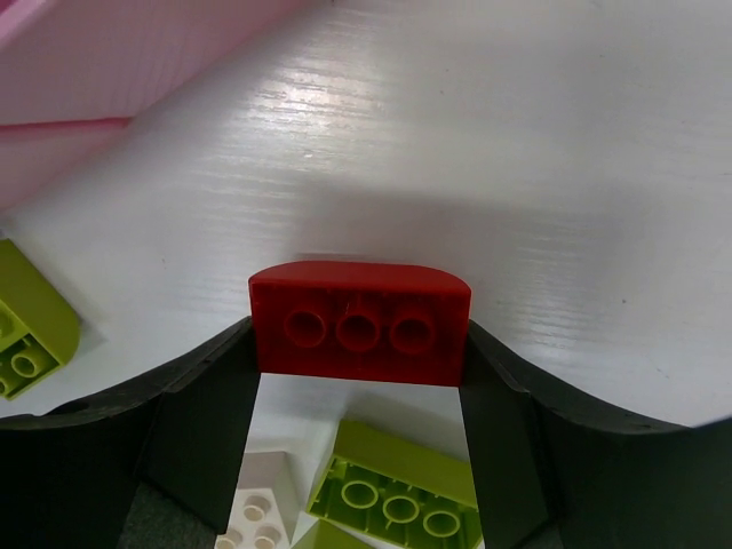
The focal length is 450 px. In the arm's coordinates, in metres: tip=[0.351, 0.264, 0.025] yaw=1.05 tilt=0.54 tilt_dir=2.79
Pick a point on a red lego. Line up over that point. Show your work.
Red lego: pixel (332, 319)
Where the gripper would land: (358, 328)
Error right in the image ≈ -0.005 m
Error up in the image ≈ 0.011 m
Image right, in the arm's axes = (cos(yaw), sin(yaw)) = (cos(1.05), sin(1.05)) = (0.498, 0.867)
Image up, in the arm's axes = (-sin(yaw), cos(yaw)) = (-0.867, 0.498)
Move = error right · image right + error up · image up = -0.005 · (0.498, 0.867) + 0.011 · (-0.867, 0.498) = (-0.012, 0.001) m
Goal = tip + move = (0.351, 0.264) + (-0.012, 0.001) = (0.339, 0.265) m
Length of the move = √((-0.012)² + 0.001²) = 0.012 m
Already lined up (within 0.02 m)? 0.012 < 0.02, so yes
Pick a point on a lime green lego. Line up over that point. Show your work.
Lime green lego: pixel (384, 486)
Where the gripper would land: (358, 328)
Error right in the image ≈ 0.010 m
Error up in the image ≈ -0.060 m
Image right, in the arm's axes = (cos(yaw), sin(yaw)) = (cos(1.05), sin(1.05)) = (0.498, 0.867)
Image up, in the arm's axes = (-sin(yaw), cos(yaw)) = (-0.867, 0.498)
Move = error right · image right + error up · image up = 0.010 · (0.498, 0.867) + (-0.060) · (-0.867, 0.498) = (0.057, -0.021) m
Goal = tip + move = (0.351, 0.264) + (0.057, -0.021) = (0.408, 0.243) m
Length of the move = √(0.057² + (-0.021)²) = 0.061 m
Already lined up (within 0.02 m)? 0.061 ≥ 0.02, so no
